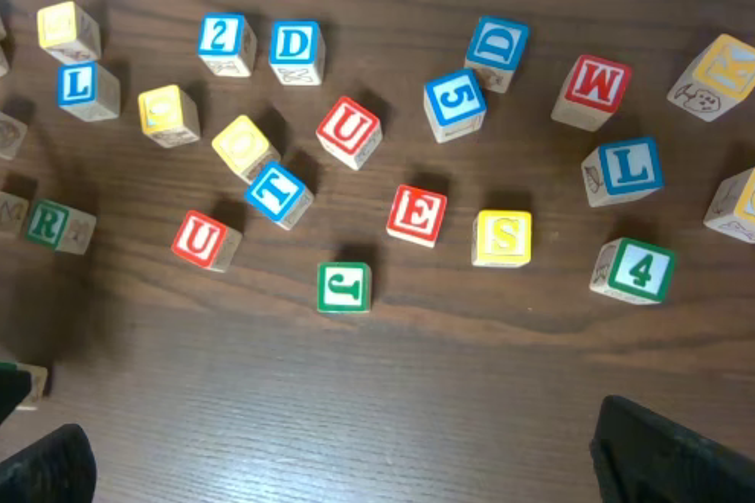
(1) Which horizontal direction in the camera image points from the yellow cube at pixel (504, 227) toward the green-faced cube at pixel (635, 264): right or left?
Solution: right
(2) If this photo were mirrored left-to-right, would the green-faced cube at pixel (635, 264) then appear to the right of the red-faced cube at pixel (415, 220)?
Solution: no
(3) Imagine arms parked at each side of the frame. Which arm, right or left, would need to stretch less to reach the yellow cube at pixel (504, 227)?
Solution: right
